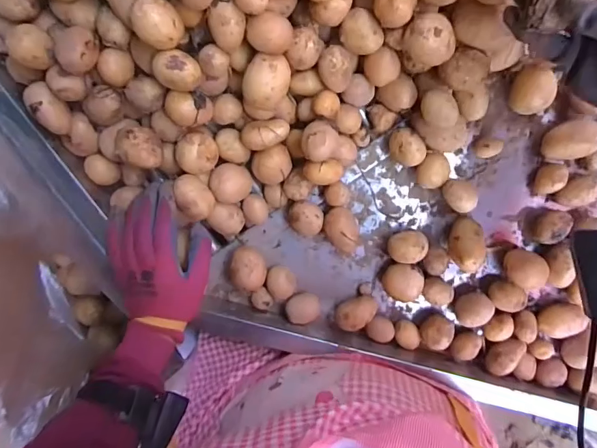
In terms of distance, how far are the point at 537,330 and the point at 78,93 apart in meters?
0.590

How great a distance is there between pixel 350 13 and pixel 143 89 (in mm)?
230

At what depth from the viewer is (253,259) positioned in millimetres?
494

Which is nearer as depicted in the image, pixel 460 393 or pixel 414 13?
pixel 414 13

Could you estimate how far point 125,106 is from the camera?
18.24 inches

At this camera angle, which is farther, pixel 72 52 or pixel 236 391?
pixel 236 391

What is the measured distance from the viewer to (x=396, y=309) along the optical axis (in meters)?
0.535

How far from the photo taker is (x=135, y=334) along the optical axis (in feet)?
1.459

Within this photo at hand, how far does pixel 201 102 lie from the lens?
1.421 ft

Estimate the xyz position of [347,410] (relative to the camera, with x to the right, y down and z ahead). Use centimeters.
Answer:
(3.7, 14.3, 31.9)

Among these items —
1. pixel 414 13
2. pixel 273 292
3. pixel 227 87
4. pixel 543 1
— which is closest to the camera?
pixel 543 1

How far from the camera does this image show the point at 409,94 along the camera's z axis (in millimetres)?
460

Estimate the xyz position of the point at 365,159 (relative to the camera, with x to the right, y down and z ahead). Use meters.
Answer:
(0.081, -0.078, 0.506)

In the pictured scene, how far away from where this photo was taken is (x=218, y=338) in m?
0.542

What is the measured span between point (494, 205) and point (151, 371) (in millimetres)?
435

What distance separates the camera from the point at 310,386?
1.393ft

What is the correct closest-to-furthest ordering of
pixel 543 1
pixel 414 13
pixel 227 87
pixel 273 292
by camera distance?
pixel 543 1 < pixel 414 13 < pixel 227 87 < pixel 273 292

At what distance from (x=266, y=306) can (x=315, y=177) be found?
174 millimetres

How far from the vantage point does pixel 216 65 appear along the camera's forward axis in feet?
1.342

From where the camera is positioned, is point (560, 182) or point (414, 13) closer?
point (414, 13)

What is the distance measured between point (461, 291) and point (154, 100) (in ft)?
1.395

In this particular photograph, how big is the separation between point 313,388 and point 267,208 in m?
0.213

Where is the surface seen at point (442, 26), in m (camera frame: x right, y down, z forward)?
(0.135, -0.185, 0.392)
